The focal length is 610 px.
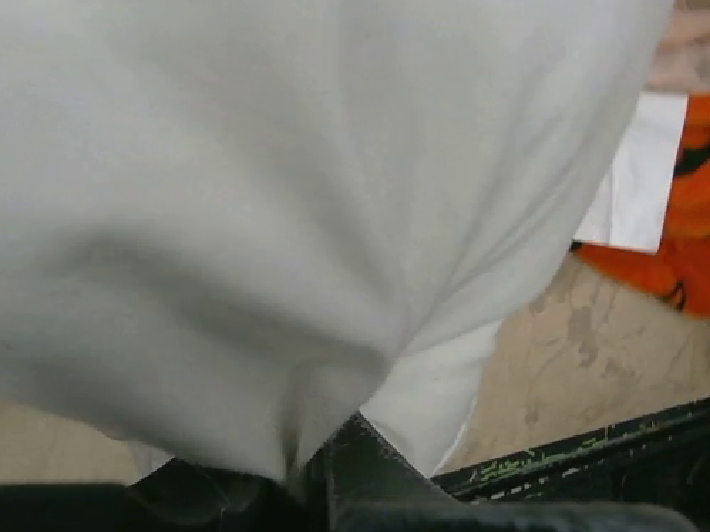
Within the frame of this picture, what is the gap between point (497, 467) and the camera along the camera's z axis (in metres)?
0.42

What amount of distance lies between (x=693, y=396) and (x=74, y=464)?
0.48 meters

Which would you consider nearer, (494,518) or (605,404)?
(494,518)

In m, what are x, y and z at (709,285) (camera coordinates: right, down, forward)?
(0.263, 0.014, 0.457)

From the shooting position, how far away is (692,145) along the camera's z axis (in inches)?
12.10

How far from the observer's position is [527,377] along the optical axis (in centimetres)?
42.4

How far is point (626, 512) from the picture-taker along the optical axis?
0.110ft

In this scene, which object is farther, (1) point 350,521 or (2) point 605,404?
(2) point 605,404

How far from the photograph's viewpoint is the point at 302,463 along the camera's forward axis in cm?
8.8

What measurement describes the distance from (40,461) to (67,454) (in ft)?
0.04

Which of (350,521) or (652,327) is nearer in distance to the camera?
(350,521)

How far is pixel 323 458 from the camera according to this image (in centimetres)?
8.6

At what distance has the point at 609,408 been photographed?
1.546 ft

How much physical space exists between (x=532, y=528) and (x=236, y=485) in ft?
0.17

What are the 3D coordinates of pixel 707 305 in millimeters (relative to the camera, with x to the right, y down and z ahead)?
(273, 30, 477)

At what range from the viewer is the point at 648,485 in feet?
1.59

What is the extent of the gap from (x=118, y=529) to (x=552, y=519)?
0.078 feet

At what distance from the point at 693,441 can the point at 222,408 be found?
0.53m

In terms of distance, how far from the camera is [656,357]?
490 mm

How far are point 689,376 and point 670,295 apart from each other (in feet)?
0.29

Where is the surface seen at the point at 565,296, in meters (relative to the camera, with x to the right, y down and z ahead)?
(0.147, 0.022, 0.431)
